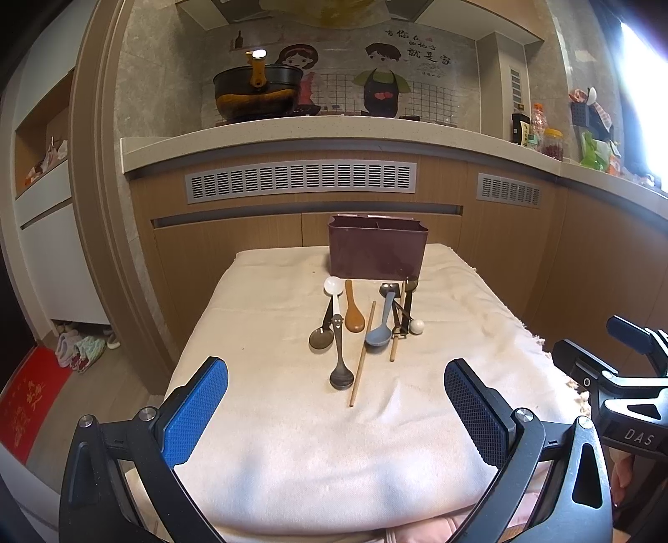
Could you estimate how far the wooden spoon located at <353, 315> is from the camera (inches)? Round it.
15 inches.
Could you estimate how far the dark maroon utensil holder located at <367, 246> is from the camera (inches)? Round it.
18 inches.
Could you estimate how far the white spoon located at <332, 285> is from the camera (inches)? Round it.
18 inches.
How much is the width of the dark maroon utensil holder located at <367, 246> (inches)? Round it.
7 inches.
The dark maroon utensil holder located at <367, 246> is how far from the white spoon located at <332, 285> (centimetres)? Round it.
10 centimetres.
